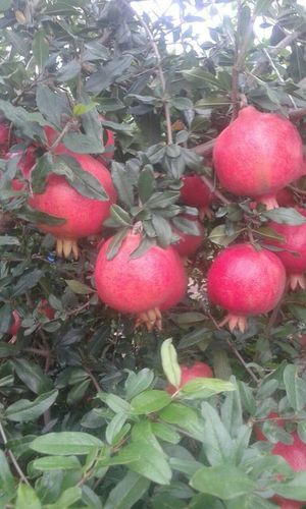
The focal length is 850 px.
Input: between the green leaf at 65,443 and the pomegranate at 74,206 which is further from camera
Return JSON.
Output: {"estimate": "pomegranate"}
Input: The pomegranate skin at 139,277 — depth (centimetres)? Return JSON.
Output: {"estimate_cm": 82.7}
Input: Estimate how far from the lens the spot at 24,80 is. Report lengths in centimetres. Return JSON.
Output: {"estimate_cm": 88.2}
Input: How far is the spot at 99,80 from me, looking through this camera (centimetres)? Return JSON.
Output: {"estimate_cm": 89.6}
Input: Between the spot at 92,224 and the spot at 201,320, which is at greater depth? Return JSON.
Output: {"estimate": "spot at 201,320"}
